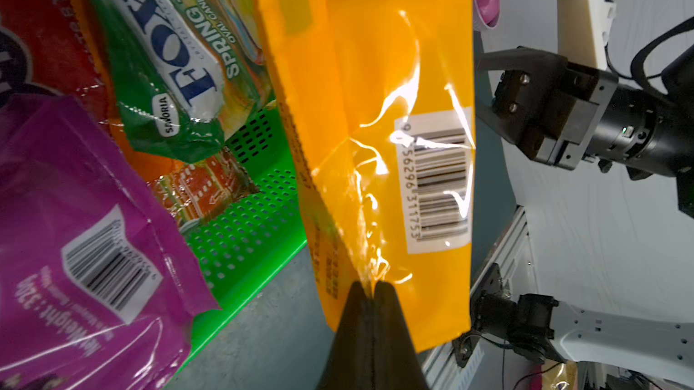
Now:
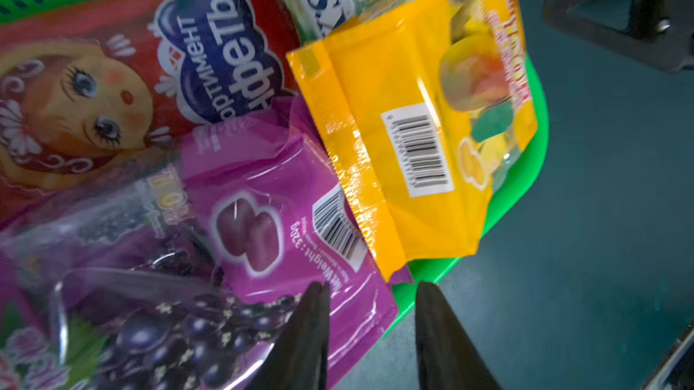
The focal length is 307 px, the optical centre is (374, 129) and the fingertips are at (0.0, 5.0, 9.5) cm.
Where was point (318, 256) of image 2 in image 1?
[65, 315]
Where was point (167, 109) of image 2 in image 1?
out of view
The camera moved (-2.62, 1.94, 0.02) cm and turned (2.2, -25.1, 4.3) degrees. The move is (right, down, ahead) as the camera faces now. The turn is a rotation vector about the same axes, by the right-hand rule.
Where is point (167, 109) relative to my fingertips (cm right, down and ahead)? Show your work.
Match in image 1: out of view, so can't triangulate
Estimated depth ≈ 15.8 cm
Right of the camera = (x - centre x) × depth / focal length = (167 - 374) × 15.8 / 307 = -10.7 cm
Down from the camera = (y - centre y) × depth / focal length = (109 - 129) × 15.8 / 307 = -1.0 cm
Offset = (right, down, depth) - fingertips = (-10.7, -1.0, 15.8) - (0.0, 5.0, 9.5) = (-10.7, -6.0, 6.3) cm
Would closing now pinch that exact spot? no
